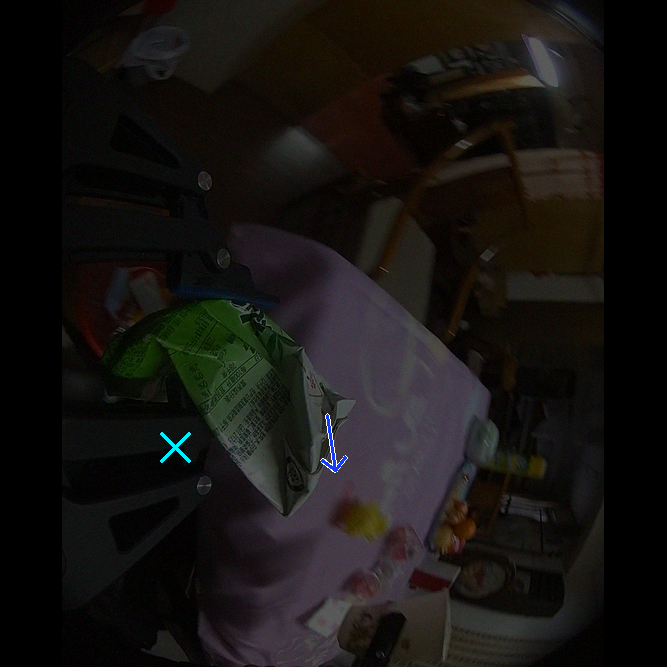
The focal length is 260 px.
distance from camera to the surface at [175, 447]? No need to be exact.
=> 2 in
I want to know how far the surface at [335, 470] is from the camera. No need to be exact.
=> 9 in
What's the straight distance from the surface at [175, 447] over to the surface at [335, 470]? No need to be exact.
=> 8 in
